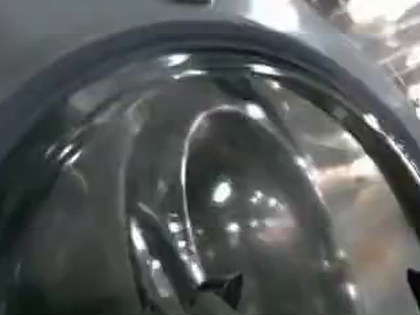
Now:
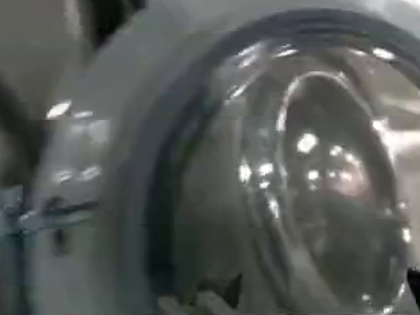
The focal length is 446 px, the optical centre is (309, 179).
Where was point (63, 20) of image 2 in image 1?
out of view
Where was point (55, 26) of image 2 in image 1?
out of view
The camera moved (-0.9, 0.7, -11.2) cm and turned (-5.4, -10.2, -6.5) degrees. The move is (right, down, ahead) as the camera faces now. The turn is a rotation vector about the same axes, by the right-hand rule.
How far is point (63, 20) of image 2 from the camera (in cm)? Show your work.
In image 1: out of view, so can't triangulate
Depth ≈ 43.2 cm
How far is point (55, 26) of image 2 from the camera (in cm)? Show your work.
In image 1: out of view, so can't triangulate
Depth ≈ 42.0 cm
